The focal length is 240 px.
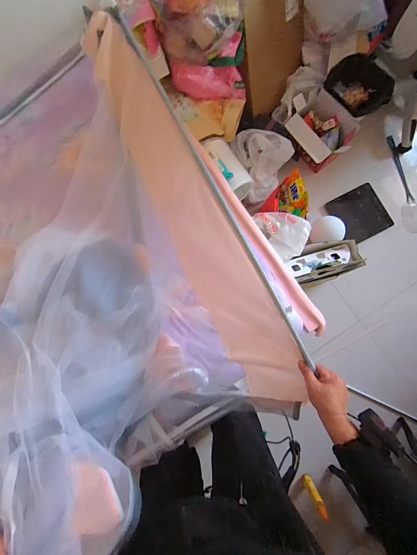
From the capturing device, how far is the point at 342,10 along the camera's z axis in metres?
1.029

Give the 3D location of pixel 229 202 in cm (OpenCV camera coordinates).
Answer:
(7.1, -25.6, 82.9)

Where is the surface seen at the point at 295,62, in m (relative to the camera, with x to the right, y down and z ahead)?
(0.423, -1.051, 1.191)

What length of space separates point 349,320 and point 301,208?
28.06 inches

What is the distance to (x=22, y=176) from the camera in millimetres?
832

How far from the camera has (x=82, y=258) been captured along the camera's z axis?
0.703 metres

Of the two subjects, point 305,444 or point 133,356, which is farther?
point 305,444

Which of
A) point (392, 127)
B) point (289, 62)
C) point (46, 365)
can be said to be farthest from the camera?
point (392, 127)

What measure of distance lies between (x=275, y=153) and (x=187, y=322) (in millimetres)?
903

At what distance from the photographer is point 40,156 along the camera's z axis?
0.837m

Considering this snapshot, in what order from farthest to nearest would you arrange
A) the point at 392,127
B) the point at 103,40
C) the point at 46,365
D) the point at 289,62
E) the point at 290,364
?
the point at 392,127 → the point at 289,62 → the point at 103,40 → the point at 46,365 → the point at 290,364

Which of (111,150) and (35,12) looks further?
(35,12)

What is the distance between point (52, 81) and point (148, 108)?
1.404 ft

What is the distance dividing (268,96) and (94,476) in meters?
1.666

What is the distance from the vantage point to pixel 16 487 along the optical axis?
0.428 m

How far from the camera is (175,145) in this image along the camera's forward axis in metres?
0.720

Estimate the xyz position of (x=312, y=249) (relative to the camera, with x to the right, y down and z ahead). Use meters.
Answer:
(0.449, -0.120, 1.053)

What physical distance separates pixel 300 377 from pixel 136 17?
4.092 ft

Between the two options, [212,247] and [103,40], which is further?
[103,40]

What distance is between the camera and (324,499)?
1029mm

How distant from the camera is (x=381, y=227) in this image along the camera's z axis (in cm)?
125.3

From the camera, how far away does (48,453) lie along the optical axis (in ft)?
1.565

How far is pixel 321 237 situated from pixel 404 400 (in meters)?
0.978
